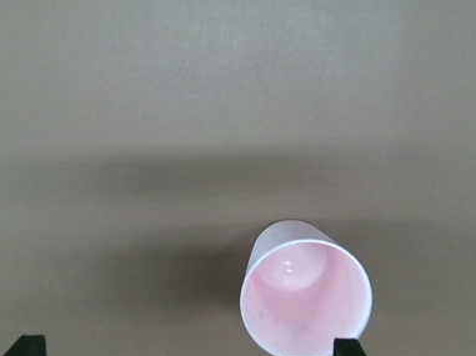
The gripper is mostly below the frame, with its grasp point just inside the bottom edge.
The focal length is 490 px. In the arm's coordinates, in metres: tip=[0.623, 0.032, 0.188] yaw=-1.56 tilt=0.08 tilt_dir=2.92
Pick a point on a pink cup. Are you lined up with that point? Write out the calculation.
Pink cup: pixel (306, 290)
Where the gripper would land: (213, 204)
Offset right in the picture ≈ 0.067 m
Offset up in the picture ≈ -0.064 m
Picture right, in the arm's axes = (cos(yaw), sin(yaw)) = (cos(-1.56), sin(-1.56)) = (0.011, -1.000)
Picture up, in the arm's axes = (-sin(yaw), cos(yaw)) = (1.000, 0.011)
Move = offset right · picture right + offset up · picture up = 0.067 · (0.011, -1.000) + (-0.064) · (1.000, 0.011) = (-0.063, -0.068) m
Target = tip + move = (0.623, 0.032) + (-0.063, -0.068) = (0.560, -0.036) m
Distance to move = √((-0.063)² + (-0.068)²) = 0.093 m
Lined up (within 0.02 m)? 0.093 ≥ 0.02, so no
